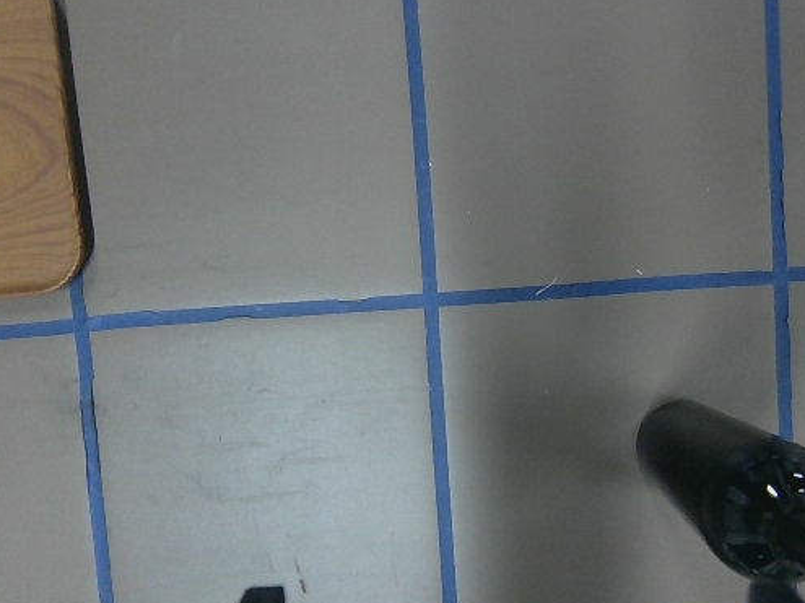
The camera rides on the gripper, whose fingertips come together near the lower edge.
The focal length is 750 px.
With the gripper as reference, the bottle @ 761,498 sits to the right.
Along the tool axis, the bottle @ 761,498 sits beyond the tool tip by 18.9 cm.
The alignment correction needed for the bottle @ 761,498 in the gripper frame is 13.2 cm right and 4.1 cm down.
